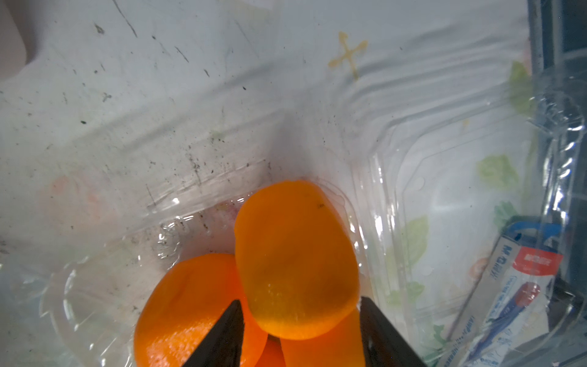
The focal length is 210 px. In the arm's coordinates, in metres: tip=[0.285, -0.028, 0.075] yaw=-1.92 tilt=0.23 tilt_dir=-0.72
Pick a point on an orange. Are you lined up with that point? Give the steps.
Orange: pixel (296, 261)
Where the gripper would land: (296, 306)
Offset right in the image: about -0.001 m
Offset up in the image: about 0.023 m
Image right, in the arm's axes = (cos(yaw), sin(yaw)) = (cos(-1.92), sin(-1.92)) = (-0.342, -0.940)
Image up, in the arm's axes = (-sin(yaw), cos(yaw)) = (0.940, -0.342)
Move = offset right * image right + offset up * image up = -0.001 * (-0.342, -0.940) + 0.023 * (0.940, -0.342) = (0.022, -0.007) m
Goal = tip + move = (0.285, -0.028) + (0.022, -0.007) = (0.307, -0.035) m
Length of the move = sqrt(0.022^2 + (-0.007)^2) = 0.023 m
Lined up (within 0.02 m)? 0.023 >= 0.02, so no
